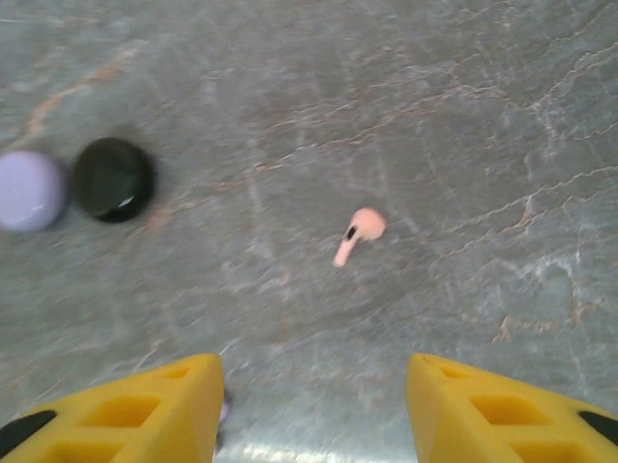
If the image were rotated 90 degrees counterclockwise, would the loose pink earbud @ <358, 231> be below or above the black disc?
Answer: above
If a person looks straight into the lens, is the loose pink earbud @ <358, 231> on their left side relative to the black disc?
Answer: yes
